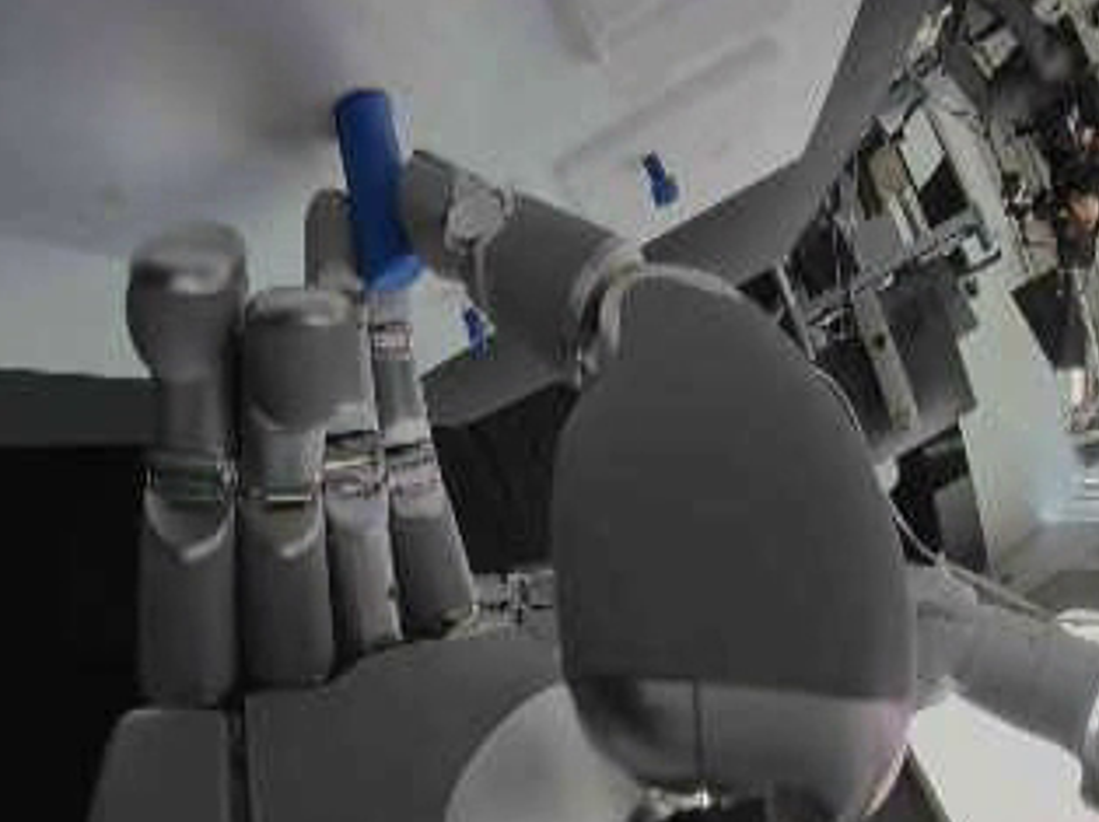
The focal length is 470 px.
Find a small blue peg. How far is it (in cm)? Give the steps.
Location: (372, 183)
Endpoints: (362, 89), (390, 290)
Span in pixels = sqrt((390 - 362)^2 + (290 - 89)^2) = 203 px
True span ≈ 4.7 cm
Depth = focal length * true span / span in pixels = 470 * 4.7 / 203 = 10.9 cm
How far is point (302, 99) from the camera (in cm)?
11.8
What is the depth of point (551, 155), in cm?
19.8
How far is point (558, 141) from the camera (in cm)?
19.0
